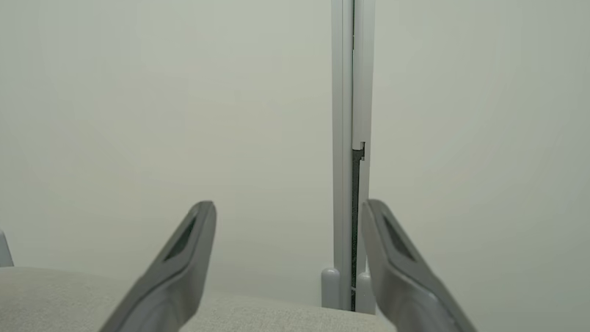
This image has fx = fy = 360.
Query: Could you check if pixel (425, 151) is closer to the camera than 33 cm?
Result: no
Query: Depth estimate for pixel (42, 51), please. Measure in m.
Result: 0.79 m
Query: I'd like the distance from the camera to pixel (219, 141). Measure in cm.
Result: 73 cm
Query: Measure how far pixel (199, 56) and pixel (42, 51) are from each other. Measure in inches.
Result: 16 in
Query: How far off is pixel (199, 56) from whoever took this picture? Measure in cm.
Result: 70 cm
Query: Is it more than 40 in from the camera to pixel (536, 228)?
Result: no
